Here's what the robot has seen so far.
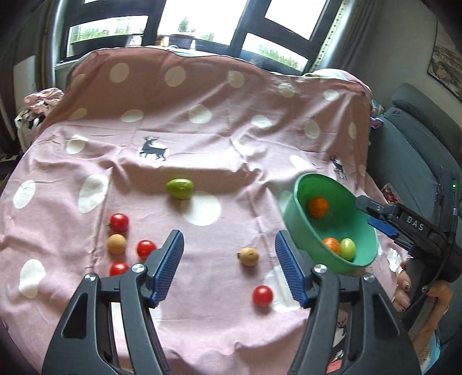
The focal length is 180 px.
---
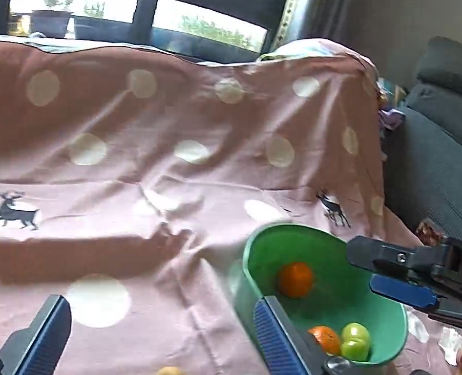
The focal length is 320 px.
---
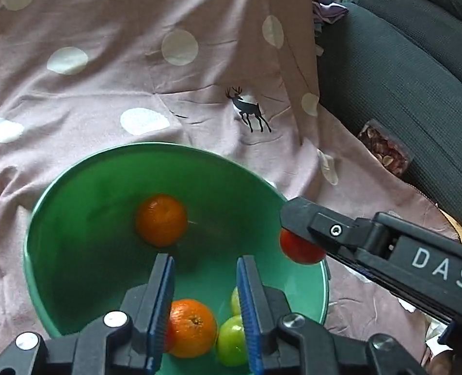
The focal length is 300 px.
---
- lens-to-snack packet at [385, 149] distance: 21.3 inches
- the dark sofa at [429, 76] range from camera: 22.8 inches
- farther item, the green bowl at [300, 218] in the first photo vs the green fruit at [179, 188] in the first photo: the green fruit
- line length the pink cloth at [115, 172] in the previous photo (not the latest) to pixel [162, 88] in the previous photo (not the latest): 9.4 inches
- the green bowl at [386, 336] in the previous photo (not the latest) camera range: 11.9 inches
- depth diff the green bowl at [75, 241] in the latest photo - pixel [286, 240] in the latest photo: 2.4 inches
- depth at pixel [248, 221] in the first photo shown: 11.5 inches
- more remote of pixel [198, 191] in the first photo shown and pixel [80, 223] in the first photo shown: pixel [198, 191] in the first photo shown
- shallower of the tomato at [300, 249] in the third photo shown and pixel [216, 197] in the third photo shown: the tomato at [300, 249] in the third photo shown
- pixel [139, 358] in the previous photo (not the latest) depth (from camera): 9.5 inches
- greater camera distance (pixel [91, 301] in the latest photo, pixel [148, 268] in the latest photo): pixel [148, 268] in the latest photo
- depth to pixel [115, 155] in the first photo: 10.6 inches
